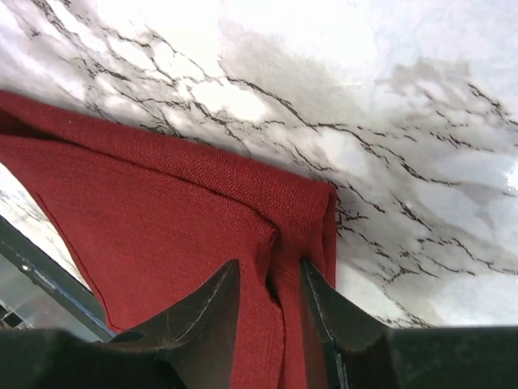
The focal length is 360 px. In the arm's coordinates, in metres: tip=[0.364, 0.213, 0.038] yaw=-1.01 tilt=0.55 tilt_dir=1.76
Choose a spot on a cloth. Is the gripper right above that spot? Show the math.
Cloth: at (149, 209)
Where the gripper would land: (280, 252)
Error right in the image ≈ -0.084 m
Error up in the image ≈ -0.010 m, ignoring height (the point only appears above the landing spot because of the viewpoint)
Image right, in the arm's axes = (cos(yaw), sin(yaw)) = (cos(-1.01), sin(-1.01)) = (0.532, -0.847)
Image up, in the arm's axes = (-sin(yaw), cos(yaw)) = (0.847, 0.532)
Move = error right × image right + error up × image up = -0.084 × (0.532, -0.847) + (-0.010) × (0.847, 0.532) = (-0.053, 0.066) m
Goal = tip + move = (0.364, 0.213) + (-0.053, 0.066) = (0.311, 0.279) m
Distance to move = √((-0.053)² + 0.066²) = 0.085 m
Lined up (within 0.02 m)? 0.085 ≥ 0.02, so no
